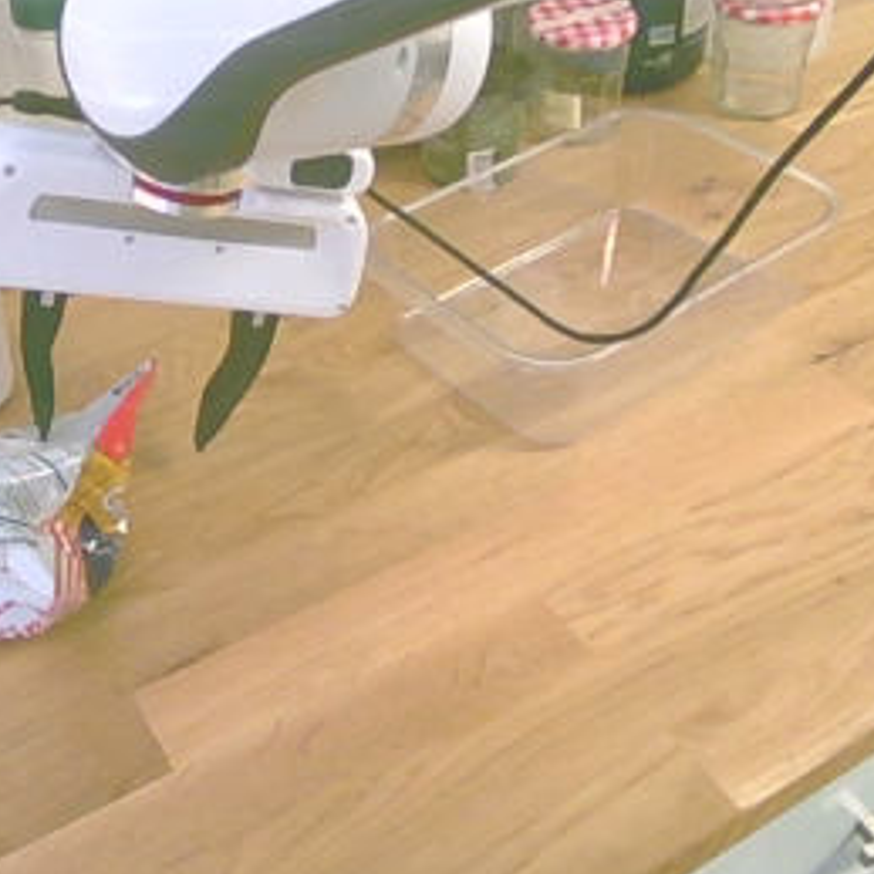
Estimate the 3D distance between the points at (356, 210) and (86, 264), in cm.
13.4
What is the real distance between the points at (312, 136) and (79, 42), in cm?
9.0
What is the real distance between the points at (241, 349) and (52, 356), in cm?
9.7
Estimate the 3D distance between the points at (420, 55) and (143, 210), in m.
0.19
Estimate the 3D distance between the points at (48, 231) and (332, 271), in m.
0.14
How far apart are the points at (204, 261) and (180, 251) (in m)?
0.01
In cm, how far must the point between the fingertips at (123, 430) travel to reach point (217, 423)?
5.2
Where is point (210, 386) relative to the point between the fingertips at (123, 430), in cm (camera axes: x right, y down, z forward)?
4.9, -2.4, -0.9
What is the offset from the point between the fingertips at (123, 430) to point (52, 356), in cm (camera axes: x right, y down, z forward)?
-2.9, -4.2, -4.8
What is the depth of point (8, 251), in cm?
63.9
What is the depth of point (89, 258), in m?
0.65
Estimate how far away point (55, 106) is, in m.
0.62
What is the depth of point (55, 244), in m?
0.64
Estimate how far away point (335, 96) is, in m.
0.49
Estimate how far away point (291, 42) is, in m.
0.42
